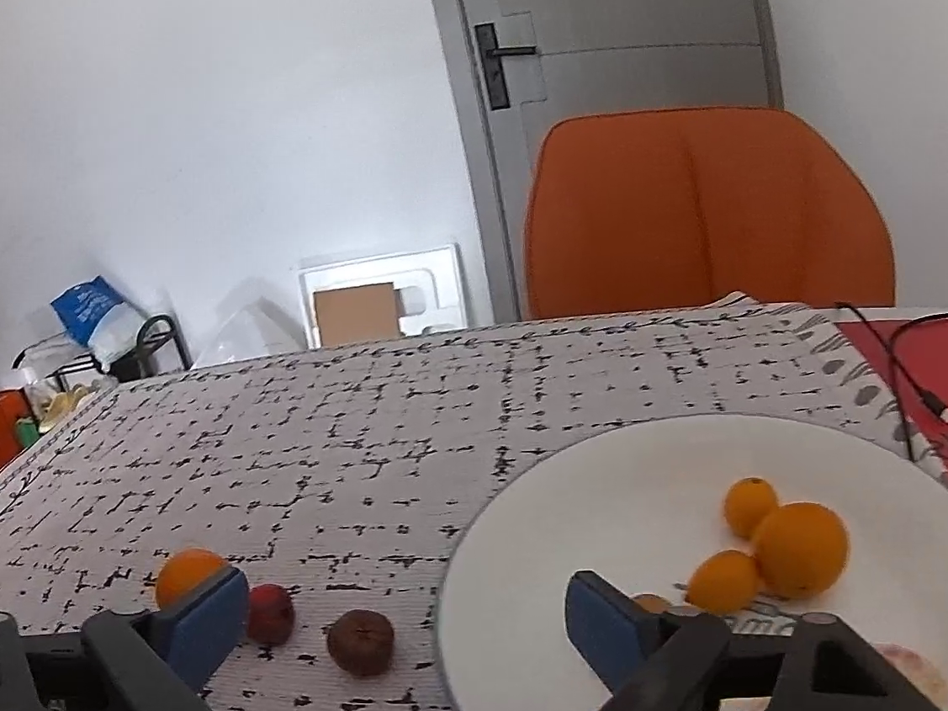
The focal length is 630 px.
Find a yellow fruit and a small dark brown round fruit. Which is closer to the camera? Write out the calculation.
Yellow fruit: pixel (800, 542), depth ≈ 18.9 cm
Small dark brown round fruit: pixel (361, 641), depth ≈ 22.3 cm
Comparison: 18.9 < 22.3
Closer to the camera: yellow fruit
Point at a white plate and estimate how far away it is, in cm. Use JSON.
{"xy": [627, 504], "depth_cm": 25.6}
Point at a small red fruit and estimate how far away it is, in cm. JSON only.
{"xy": [267, 602], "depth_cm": 24.9}
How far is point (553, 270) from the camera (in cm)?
64.9
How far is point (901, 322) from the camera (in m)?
0.39
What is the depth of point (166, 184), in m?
1.74
